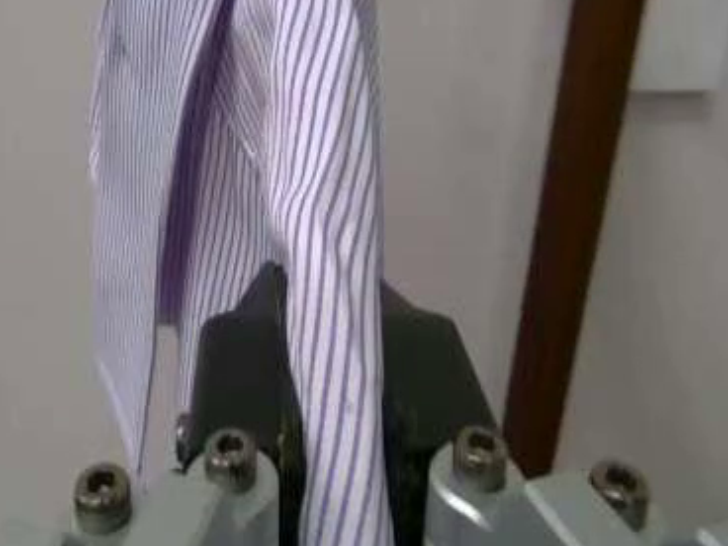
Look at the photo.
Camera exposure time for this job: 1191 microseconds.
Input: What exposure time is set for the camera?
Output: 1191 microseconds
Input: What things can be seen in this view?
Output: Striped cloth, gripper fingers, metal bolts, brown strip, pale wall
Input: is the brown wooden pole at <596, 135> further away than 38 cm from cam
True or false?
Output: True.
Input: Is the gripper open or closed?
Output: The gripper looks mostly closed, with cloth between its fingers.
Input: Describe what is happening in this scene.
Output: A piece of white cloth with purple stripes hangs down in front of a gripper, with part of it running between the two dark fingers. Behind it is a plain pale wall with a dark brown upright strip on the right.
Input: Checking: how far is the striped fabric at <319, 135> from my camera right now, in centimetres?
Output: The camera is separated from the striped fabric at <319, 135> by 12.7 cm.
Input: Estimate the distance that separates the striped fabric at <319, 135> and point <418, 202>. I need it in centimetres.
Output: The striped fabric at <319, 135> and point <418, 202> sit about 49.6 cm from each other.
